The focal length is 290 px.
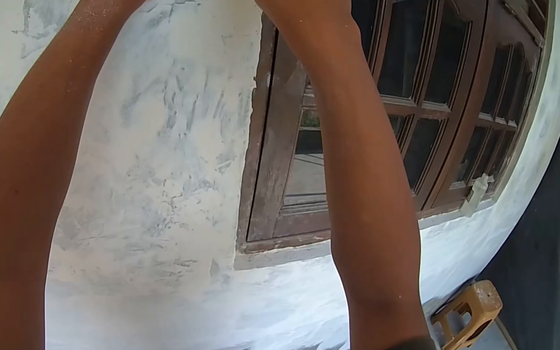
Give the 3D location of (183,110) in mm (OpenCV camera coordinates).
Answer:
(-110, -76, 316)

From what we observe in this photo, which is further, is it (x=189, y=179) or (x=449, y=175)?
(x=449, y=175)

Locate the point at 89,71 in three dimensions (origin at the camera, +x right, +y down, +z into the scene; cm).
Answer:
(-13.8, -8.0, 17.0)

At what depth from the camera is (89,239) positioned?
0.36 metres

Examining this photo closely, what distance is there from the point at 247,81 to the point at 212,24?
7.9 cm

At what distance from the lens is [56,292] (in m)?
0.39

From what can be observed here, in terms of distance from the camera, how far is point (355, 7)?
395 mm

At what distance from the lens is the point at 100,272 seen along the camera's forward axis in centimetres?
40.2

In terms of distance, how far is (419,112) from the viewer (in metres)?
0.51

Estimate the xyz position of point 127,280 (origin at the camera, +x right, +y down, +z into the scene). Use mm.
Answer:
(-262, 191, 434)

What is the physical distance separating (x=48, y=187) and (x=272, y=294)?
562 millimetres

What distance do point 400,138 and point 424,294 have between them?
43.15 inches

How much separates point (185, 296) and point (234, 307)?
0.451 ft

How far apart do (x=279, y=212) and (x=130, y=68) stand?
35.2 centimetres

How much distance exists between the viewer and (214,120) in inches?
13.28

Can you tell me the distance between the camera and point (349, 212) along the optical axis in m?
0.22

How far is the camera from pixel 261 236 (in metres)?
0.53

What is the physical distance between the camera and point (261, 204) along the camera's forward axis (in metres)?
0.49

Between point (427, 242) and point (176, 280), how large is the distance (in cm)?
74.8
